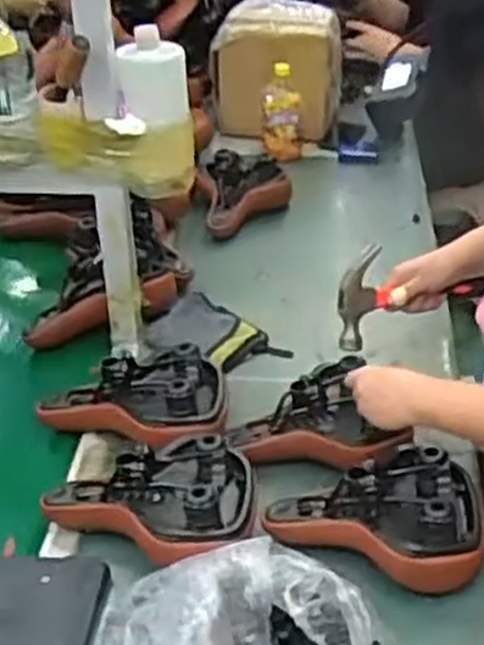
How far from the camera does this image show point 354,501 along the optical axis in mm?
1036

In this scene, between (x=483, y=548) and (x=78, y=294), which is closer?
(x=483, y=548)

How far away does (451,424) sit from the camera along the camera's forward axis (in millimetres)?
965

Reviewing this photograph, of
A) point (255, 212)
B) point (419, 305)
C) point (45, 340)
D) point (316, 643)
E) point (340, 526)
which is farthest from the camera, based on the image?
point (255, 212)

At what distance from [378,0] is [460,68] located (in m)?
1.651

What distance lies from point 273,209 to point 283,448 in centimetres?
73.9

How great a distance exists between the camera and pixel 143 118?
125.4 cm

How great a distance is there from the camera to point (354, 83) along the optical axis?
7.918ft

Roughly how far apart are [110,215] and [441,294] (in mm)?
478

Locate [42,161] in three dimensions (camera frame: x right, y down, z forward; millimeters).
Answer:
(-272, -219, 1273)

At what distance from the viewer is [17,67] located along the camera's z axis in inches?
49.75

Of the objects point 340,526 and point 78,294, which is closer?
point 340,526

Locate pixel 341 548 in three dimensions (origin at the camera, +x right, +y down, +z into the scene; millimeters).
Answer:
(114, 258, 1022)

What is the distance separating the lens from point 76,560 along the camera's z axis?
1040mm

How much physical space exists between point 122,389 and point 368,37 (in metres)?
1.581

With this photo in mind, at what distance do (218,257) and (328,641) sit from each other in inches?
34.64

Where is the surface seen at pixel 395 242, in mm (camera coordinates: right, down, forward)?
(300, -156, 1761)

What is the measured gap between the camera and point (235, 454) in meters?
1.135

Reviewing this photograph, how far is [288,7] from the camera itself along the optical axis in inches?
80.85

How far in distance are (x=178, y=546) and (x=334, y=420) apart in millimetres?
291

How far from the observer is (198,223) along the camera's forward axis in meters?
1.738

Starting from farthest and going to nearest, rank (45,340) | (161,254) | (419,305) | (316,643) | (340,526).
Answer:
1. (161,254)
2. (45,340)
3. (419,305)
4. (340,526)
5. (316,643)

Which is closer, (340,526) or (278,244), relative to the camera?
(340,526)
